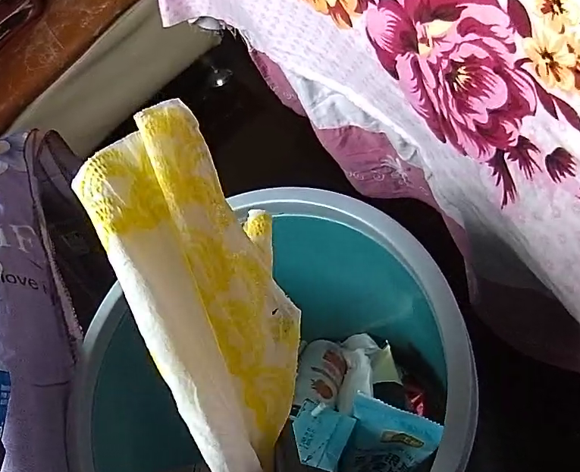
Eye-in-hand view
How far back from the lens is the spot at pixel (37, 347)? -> Looks like 0.259 m.
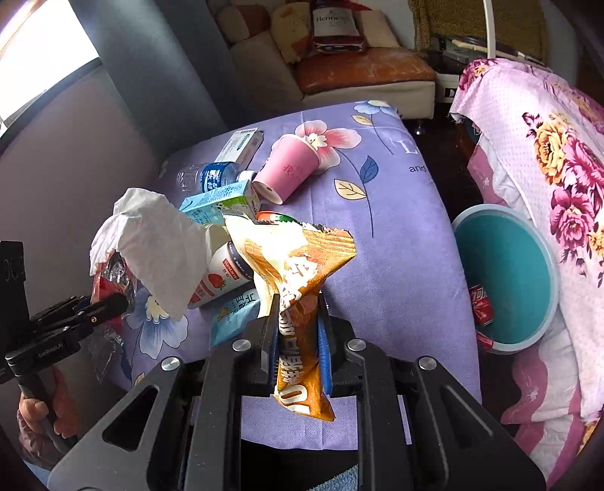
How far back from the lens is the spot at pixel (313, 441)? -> Looks like 0.162 m.
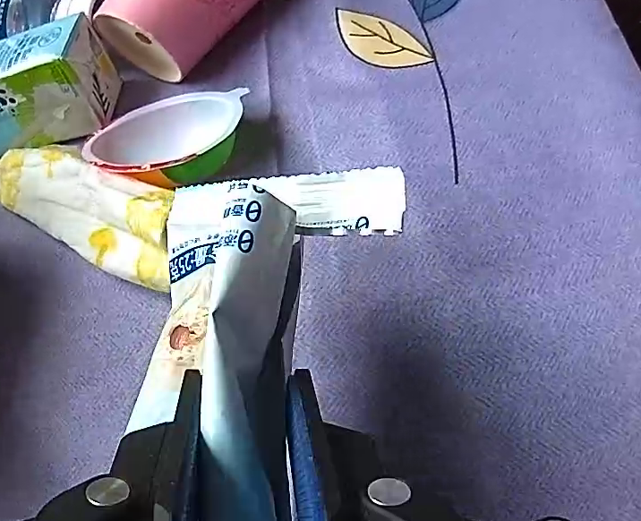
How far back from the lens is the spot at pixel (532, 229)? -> Looks like 0.194 m.
